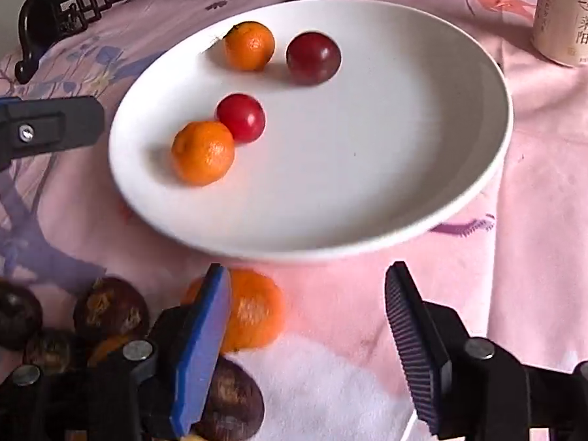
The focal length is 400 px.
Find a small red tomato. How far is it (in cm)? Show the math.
Position in the image: (242, 117)
Endpoints: (226, 97), (259, 137)
Size in the image = √((259 - 226)² + (137 - 97)²) = 52 px
Real size ≈ 3.2 cm
Distance from the camera = focal length × real size / size in the image = 400 × 3.2 / 52 = 24.6 cm
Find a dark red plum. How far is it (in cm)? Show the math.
Position in the image: (313, 59)
Endpoints: (287, 66), (339, 49)
Size in the image = √((339 - 287)² + (66 - 49)²) = 55 px
Real size ≈ 3.8 cm
Distance from the camera = focal length × real size / size in the image = 400 × 3.8 / 55 = 27.6 cm
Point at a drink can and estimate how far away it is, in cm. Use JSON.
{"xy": [571, 16], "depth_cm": 25.7}
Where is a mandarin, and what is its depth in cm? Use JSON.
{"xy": [255, 310], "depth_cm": 14.7}
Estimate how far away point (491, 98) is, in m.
0.225
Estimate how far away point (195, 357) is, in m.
0.080
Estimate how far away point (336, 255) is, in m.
0.160
